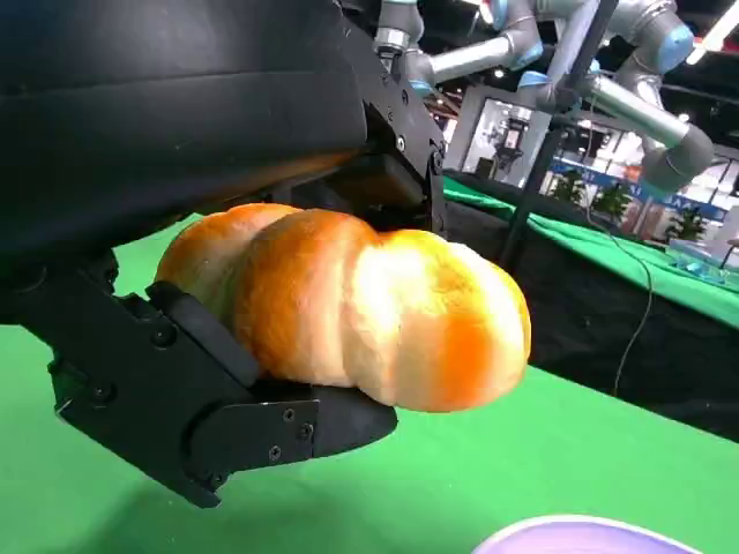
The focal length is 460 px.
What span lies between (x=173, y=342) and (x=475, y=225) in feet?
2.38

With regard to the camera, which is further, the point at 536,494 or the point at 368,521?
the point at 536,494

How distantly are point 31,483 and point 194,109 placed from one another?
17.1cm

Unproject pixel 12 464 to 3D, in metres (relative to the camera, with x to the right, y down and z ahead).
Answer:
(-0.135, 0.069, 0.166)

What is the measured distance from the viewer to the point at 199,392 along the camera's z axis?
0.08 metres

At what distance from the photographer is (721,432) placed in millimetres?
687

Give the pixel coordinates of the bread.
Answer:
[359, 305]

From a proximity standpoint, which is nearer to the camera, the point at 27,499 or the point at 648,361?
the point at 27,499

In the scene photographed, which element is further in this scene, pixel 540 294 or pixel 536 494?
pixel 540 294

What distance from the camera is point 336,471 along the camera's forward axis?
0.21m

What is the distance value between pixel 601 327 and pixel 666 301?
102 millimetres

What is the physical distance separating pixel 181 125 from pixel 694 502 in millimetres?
343

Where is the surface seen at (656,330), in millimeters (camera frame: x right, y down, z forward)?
(438, 81, 704)

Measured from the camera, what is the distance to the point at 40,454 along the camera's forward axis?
174 millimetres

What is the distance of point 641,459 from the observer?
305 millimetres

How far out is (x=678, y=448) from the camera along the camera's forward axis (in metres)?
0.34

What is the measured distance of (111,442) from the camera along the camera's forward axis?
7.6 centimetres

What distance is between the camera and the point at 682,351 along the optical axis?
0.70 meters
